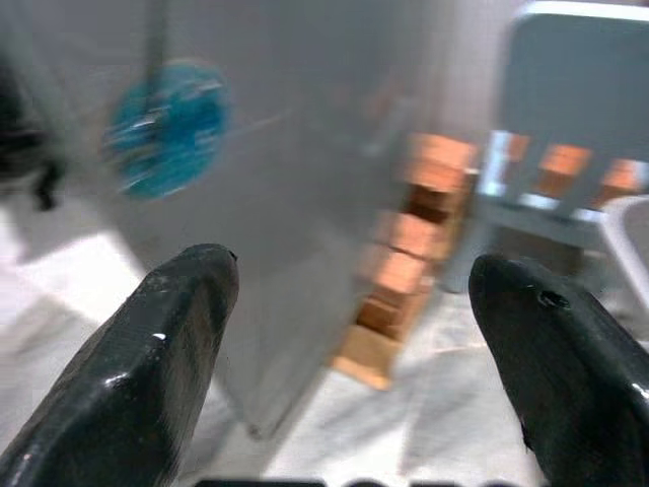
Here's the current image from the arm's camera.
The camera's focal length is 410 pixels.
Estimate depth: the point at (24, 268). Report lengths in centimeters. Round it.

Maybe 108 centimeters.

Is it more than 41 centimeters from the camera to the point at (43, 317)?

yes

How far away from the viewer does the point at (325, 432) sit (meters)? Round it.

Maybe 0.77 meters.

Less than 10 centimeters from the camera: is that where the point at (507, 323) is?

yes

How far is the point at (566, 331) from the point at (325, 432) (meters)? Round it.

~0.78 meters

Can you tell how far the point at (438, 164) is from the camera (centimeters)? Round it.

Estimated at 91 centimeters.

